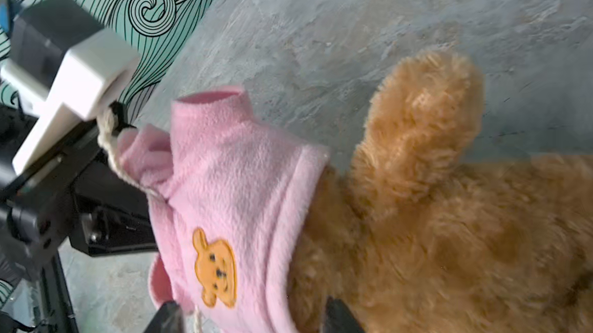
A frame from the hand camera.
- If horizontal pixel positions are counted from the image's right edge, is the teddy bear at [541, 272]'s value larger or smaller than the gripper's?
- smaller
- To blur out the teddy bear for privacy, which half of the image can stay sharp, left or right?
- left
